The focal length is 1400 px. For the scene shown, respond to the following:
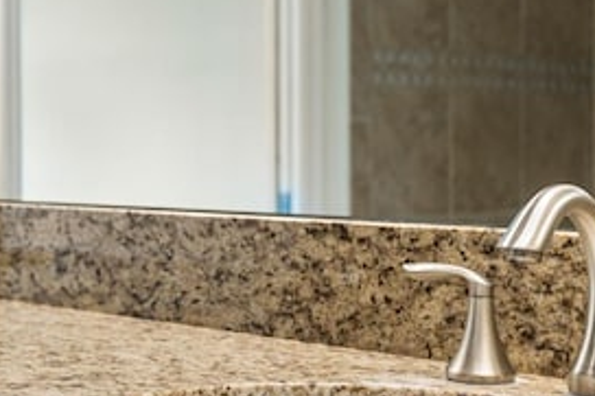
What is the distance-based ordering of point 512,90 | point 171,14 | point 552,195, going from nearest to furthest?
1. point 552,195
2. point 512,90
3. point 171,14

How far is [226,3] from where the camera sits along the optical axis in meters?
1.45

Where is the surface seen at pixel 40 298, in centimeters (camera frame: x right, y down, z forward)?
(-30, 12, 162)

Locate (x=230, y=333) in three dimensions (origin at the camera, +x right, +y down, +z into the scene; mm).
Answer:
(-66, 134, 1376)

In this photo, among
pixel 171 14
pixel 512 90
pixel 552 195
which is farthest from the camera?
pixel 171 14

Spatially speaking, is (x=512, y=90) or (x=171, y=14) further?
(x=171, y=14)

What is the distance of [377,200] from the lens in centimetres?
127

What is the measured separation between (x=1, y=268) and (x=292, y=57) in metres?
0.53

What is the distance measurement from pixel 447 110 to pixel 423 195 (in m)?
0.08

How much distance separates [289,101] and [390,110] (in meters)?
0.15

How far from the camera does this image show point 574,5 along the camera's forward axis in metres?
1.11

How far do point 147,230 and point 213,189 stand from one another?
0.09m

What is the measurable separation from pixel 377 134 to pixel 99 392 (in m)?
0.38

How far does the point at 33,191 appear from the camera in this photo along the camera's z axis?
5.56 feet

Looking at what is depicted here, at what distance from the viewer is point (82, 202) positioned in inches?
63.1

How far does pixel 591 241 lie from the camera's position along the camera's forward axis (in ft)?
3.35

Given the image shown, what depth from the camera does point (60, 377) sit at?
3.62 feet

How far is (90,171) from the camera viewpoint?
5.25ft

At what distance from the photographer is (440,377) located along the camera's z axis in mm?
1127

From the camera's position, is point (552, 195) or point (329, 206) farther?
point (329, 206)

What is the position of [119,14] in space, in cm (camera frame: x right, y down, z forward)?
(-20, -21, 157)

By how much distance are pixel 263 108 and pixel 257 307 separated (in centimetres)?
20

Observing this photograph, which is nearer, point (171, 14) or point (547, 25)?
point (547, 25)
